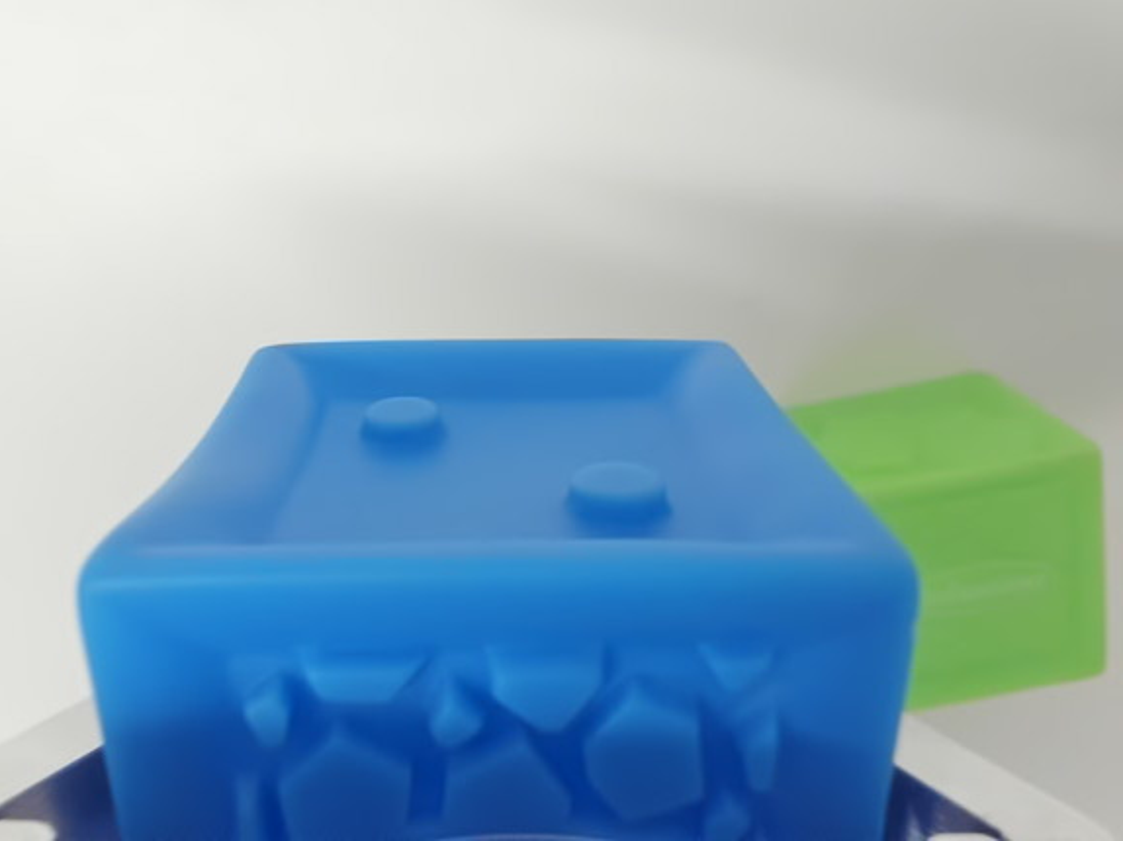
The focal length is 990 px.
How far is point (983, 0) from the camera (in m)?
0.222
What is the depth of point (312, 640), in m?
0.068
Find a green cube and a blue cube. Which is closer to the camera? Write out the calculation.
Green cube: at (981, 480), depth ~ 20.1 cm
Blue cube: at (450, 587), depth ~ 6.7 cm
Depths: 6.7 < 20.1
Closer: blue cube
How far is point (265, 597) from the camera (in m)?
0.067
